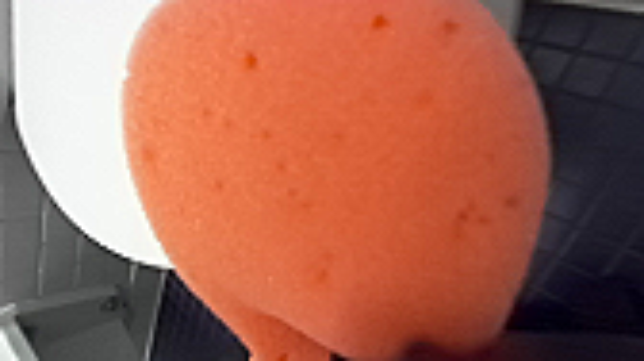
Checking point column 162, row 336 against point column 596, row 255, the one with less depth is point column 596, row 255.
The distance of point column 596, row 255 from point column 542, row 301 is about 3 inches.
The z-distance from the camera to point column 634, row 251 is 15 inches.
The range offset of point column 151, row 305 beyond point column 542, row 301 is 26 inches.
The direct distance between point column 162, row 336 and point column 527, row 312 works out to 42 inches.
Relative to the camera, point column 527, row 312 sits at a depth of 18 inches.
